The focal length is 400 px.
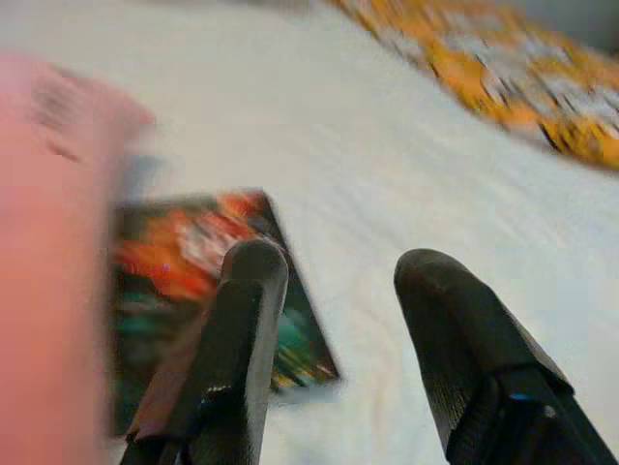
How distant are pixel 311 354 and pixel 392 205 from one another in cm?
20.9

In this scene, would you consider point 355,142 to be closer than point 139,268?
No

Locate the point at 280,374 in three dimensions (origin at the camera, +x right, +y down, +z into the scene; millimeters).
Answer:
(-21, 95, 267)

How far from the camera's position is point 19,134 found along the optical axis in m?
0.218

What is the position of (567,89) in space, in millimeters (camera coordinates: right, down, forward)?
(508, -288, 781)

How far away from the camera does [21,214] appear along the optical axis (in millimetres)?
187

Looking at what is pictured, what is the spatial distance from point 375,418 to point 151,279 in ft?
0.625

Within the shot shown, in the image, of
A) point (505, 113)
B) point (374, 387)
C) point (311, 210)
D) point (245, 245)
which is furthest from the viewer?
point (505, 113)

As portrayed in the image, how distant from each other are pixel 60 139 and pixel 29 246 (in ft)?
0.282

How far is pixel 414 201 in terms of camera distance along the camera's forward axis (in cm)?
44.6

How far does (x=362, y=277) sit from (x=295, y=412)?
0.132 m

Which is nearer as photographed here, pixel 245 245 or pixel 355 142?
pixel 245 245

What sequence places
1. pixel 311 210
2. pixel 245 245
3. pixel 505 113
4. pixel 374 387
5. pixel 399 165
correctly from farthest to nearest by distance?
pixel 505 113, pixel 399 165, pixel 311 210, pixel 374 387, pixel 245 245

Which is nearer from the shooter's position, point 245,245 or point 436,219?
point 245,245

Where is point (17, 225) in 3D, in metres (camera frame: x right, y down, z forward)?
(-0.137, -0.004, 0.183)

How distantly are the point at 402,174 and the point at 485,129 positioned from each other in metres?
0.224

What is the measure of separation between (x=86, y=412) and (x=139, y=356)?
0.099m

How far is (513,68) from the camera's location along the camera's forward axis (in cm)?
81.8

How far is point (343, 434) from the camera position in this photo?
0.257 meters

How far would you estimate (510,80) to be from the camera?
74.2 cm

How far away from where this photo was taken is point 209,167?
0.425m

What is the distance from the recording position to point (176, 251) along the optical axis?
319mm

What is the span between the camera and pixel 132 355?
0.256m
